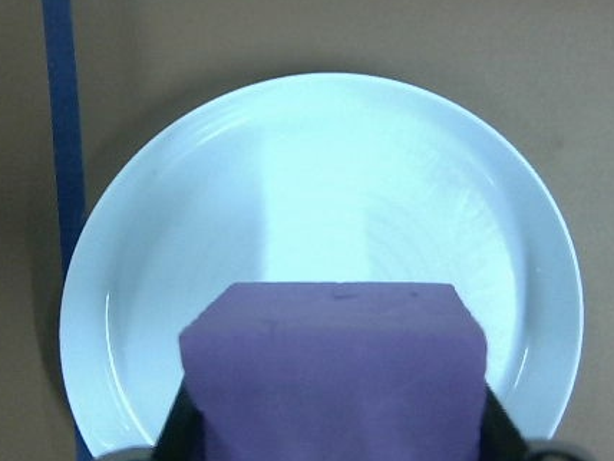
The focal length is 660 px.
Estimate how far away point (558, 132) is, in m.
0.250
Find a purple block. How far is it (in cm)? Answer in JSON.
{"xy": [334, 372], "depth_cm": 13.1}
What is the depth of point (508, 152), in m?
0.234
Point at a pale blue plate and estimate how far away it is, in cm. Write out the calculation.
Location: (250, 237)
Edge pixels: (69, 270), (574, 250)
Apparent span = sqrt((574 - 69)**2 + (270 - 250)**2) = 505 px
True span ~ 18.1 cm
Depth = focal length * true span / apparent span = 660 * 18.1 / 505 = 23.7 cm
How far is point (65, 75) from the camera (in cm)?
23.3
